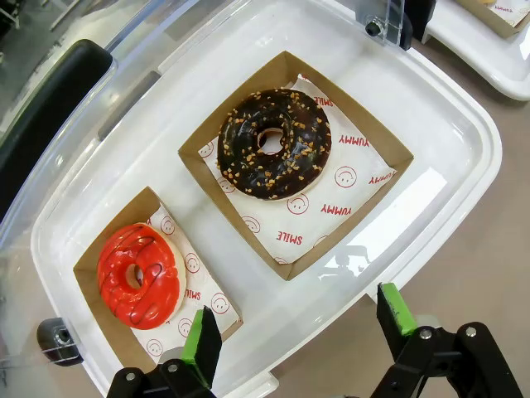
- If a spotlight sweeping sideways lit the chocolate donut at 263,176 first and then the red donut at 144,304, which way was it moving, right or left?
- left
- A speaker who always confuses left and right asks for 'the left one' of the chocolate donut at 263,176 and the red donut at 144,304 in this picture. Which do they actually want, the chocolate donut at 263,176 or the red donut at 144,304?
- the chocolate donut
